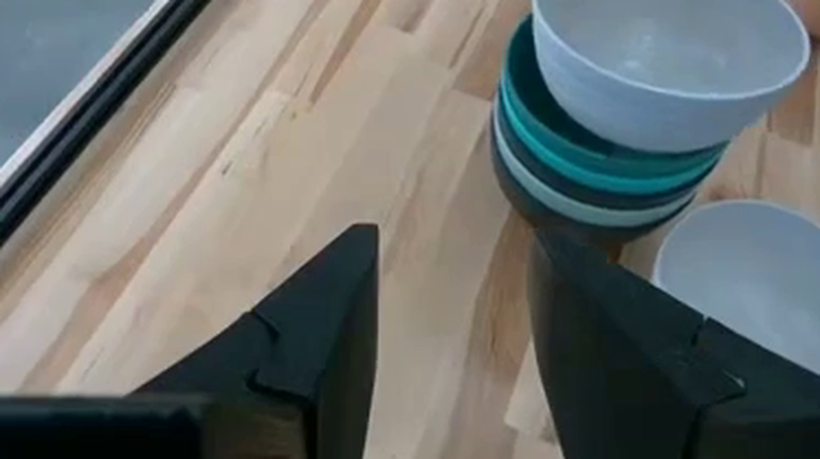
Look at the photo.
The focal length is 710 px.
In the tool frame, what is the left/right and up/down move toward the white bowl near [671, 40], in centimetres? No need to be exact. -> 16cm right, 4cm down
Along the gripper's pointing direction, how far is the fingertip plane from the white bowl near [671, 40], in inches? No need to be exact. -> about 14in
